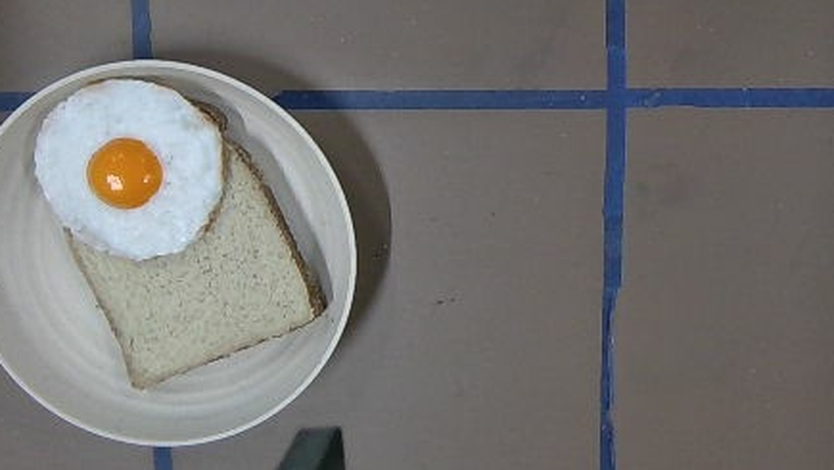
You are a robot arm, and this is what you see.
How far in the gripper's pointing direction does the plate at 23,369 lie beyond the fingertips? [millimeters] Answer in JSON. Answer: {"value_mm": 283}
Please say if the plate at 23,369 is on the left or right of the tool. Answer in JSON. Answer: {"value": "left"}
